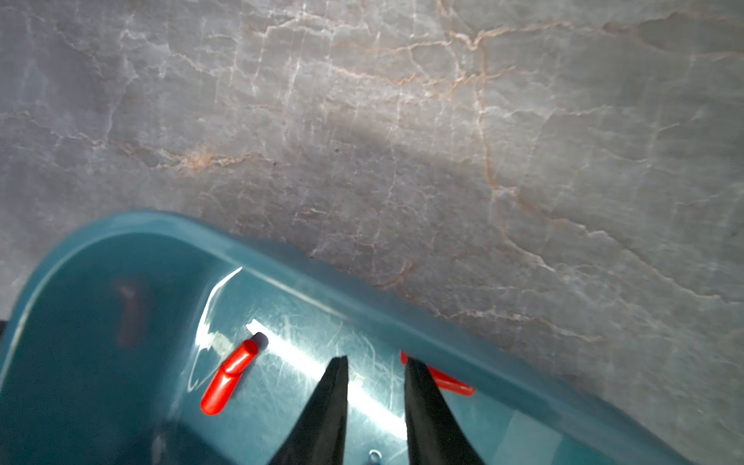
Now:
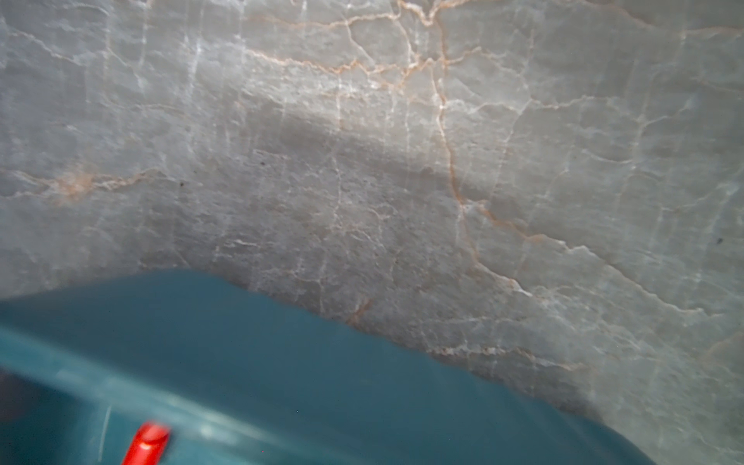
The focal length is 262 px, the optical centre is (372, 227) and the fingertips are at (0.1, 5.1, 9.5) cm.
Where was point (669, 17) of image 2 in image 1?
[679, 43]
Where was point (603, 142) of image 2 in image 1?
[620, 143]
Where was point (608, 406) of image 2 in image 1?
[626, 380]
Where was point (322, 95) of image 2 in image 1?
[386, 101]
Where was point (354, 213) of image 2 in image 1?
[405, 192]
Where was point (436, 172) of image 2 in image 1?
[474, 163]
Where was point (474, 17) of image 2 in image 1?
[511, 43]
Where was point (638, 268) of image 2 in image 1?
[654, 254]
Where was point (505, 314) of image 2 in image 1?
[530, 285]
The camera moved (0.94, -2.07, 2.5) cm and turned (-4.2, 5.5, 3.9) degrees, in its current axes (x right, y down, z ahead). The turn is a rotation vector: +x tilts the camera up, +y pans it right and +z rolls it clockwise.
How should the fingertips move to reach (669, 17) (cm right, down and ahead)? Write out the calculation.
Match in image 1: (679, 43)
Lens distortion: small
Corrected for the turn = (679, 43) rotated by (4.2, -5.5, -3.9) degrees = (627, 14)
Disparity in x = 627 - 669 = -42 px
Pixels from centre = 627 - 372 = 255 px
Depth = (focal length * move right - pixels from centre * move ahead) / disparity = (262 * 0.94 - 255 * 2.5) / (-42) = (246.28 - 637.5) / (-42) = -391.22 / (-42) = 9.3 cm
Right of the camera: about 10.7 cm
Down from the camera: about -7.0 cm
Offset = (right, down, depth) - fingertips = (10.7, -7.0, 9.3) - (0.1, 5.1, 9.5) = (10.6, -12.1, -0.2) cm
Between the fingers? no
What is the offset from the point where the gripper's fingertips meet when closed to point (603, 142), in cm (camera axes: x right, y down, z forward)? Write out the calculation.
Match in image 1: (620, 143)
Lens distortion: small
Corrected for the turn = (620, 143) rotated by (4.2, -5.5, -3.9) degrees = (576, 114)
Disparity in y = 114 - 142 = -28 px
Pixels from centre = 114 - 227 = -113 px
Depth = (focal length * move down - pixels from centre * move ahead) / disparity = (262 * (-2.07) - (-113) * 2.5) / (-28) = (-542.34 - (-282.5)) / (-28) = -259.84 / (-28) = 9.3 cm
Right of the camera: about 8.2 cm
Down from the camera: about -2.8 cm
Offset = (right, down, depth) - fingertips = (8.2, -2.8, 9.3) - (0.1, 5.1, 9.5) = (8.1, -7.9, -0.2) cm
Between the fingers? no
